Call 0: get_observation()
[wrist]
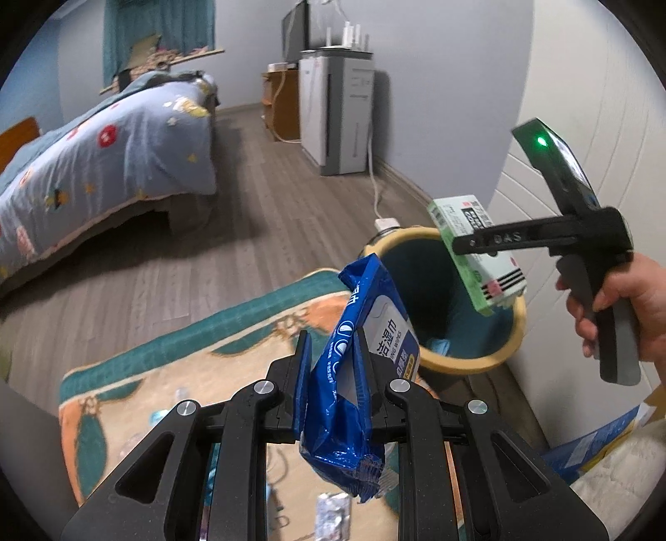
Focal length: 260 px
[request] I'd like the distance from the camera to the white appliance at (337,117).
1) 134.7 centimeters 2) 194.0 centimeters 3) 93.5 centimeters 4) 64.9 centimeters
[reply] 3
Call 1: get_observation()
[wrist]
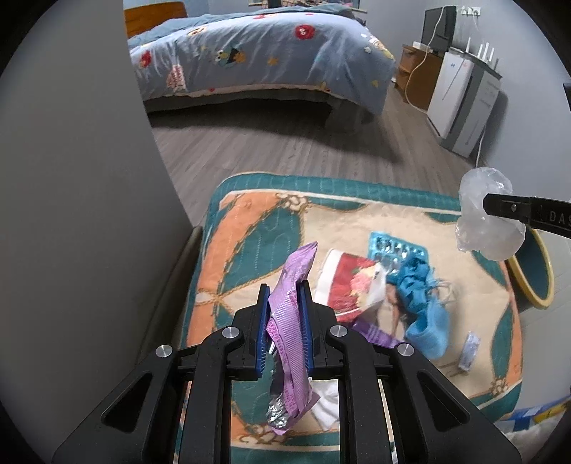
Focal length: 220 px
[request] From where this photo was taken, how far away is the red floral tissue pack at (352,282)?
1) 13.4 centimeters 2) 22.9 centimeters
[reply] 2
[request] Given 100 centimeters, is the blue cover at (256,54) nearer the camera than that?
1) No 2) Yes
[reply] 2
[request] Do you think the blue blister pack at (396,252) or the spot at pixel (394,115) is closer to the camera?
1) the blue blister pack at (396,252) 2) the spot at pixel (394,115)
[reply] 1
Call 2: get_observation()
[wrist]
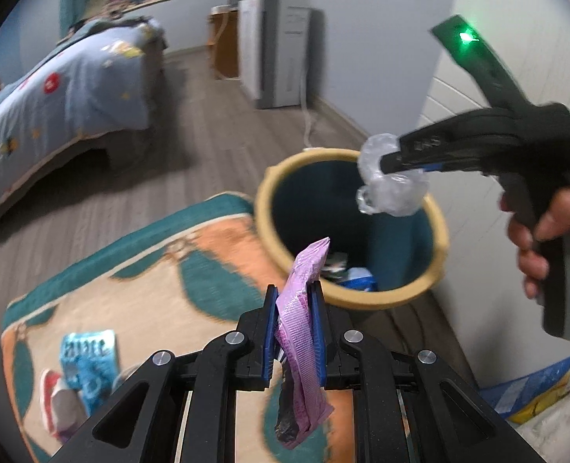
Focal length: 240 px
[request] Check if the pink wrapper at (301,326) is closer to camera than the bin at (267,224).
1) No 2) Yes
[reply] 2
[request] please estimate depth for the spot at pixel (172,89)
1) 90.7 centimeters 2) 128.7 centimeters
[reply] 2
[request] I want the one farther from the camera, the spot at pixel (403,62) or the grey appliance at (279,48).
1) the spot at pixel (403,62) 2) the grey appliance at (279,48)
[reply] 2
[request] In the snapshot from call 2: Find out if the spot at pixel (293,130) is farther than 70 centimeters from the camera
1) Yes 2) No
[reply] 1
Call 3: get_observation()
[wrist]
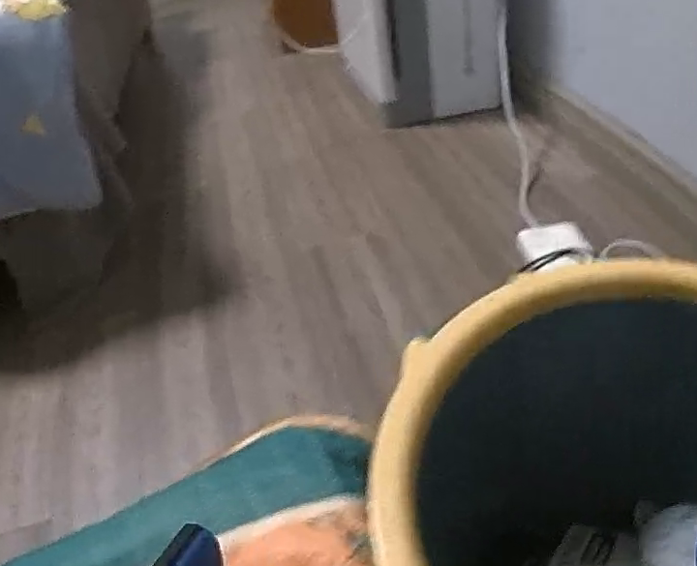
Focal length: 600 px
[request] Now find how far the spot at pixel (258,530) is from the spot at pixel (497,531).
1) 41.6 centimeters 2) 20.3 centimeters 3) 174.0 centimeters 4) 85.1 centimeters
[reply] 2
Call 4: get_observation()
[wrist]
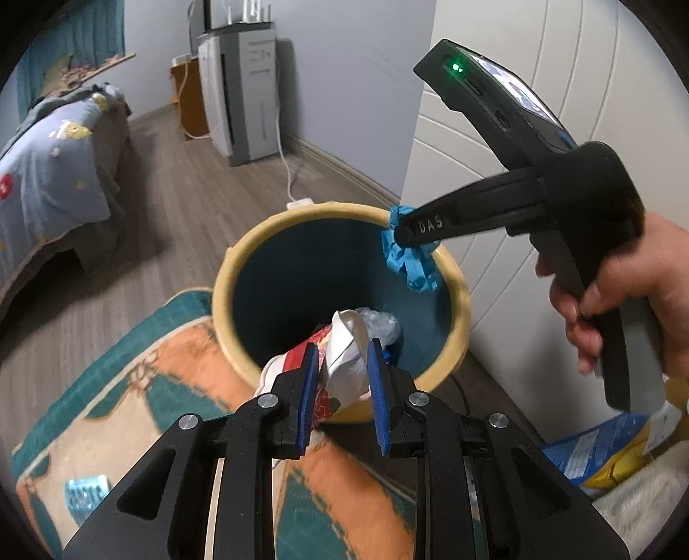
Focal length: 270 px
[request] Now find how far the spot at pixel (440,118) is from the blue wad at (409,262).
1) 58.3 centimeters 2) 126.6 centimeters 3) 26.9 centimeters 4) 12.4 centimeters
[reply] 3
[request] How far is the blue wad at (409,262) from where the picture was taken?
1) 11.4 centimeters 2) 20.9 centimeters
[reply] 2
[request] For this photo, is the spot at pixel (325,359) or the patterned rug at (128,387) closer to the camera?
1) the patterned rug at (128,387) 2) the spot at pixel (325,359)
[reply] 2
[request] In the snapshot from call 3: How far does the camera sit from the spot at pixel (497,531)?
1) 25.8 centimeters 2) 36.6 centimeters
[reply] 2
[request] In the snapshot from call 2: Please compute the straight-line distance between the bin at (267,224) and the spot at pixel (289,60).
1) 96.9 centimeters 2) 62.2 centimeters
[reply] 1
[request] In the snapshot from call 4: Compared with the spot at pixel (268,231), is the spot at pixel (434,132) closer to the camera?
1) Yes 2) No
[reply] 2
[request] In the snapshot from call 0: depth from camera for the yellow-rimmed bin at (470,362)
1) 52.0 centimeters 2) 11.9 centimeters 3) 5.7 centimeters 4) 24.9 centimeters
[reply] 4
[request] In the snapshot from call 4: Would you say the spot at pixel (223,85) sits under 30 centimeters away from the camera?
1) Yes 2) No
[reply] 2
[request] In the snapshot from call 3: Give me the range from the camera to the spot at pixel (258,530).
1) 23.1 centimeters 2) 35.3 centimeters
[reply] 1
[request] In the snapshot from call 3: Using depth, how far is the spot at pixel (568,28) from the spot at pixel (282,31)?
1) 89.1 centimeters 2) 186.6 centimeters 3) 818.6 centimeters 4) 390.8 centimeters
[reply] 1
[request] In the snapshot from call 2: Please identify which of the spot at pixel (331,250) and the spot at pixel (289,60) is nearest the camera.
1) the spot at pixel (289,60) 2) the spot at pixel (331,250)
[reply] 2
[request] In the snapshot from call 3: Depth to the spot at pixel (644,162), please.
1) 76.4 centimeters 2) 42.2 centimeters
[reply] 1
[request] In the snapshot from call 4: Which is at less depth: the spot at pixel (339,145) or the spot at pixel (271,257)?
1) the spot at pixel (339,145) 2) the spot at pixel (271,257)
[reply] 2
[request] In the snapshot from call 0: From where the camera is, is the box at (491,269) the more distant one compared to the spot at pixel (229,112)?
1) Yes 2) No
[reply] 2
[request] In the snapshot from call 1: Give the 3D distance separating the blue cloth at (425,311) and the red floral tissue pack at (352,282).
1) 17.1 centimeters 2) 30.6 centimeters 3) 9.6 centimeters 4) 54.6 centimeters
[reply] 3
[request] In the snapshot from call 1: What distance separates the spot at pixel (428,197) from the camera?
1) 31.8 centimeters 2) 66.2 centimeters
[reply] 1
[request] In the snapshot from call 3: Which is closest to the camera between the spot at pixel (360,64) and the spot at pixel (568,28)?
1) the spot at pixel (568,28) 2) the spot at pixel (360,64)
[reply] 1
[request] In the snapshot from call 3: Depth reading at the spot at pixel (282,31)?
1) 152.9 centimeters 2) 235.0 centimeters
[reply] 1
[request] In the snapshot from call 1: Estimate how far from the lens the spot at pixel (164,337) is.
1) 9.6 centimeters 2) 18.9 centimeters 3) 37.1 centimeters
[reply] 3
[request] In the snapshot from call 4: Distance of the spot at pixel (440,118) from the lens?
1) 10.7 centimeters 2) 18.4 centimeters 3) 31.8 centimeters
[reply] 3
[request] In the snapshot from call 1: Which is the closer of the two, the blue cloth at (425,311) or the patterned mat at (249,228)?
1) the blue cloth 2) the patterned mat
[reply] 1
